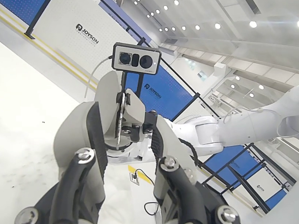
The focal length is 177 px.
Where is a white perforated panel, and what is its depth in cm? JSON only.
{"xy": [70, 15], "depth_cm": 248.4}
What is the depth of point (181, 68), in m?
5.741
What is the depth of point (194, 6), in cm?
486.0
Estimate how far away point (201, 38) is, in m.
5.851
